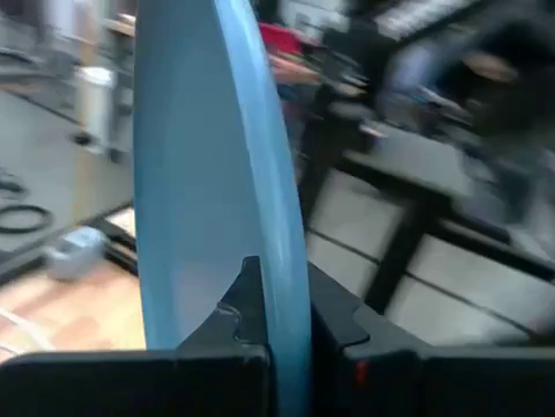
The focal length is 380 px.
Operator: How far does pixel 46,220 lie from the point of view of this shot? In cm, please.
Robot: Approx. 214.0 cm.
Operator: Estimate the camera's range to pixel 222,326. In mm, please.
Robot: Approx. 65 mm.
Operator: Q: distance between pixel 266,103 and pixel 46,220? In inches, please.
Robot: Approx. 98.2 in.
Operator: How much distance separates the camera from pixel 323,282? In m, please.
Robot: Approx. 0.088 m.
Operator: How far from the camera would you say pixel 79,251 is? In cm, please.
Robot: Approx. 63.4 cm.
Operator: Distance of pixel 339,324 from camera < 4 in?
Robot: Yep.
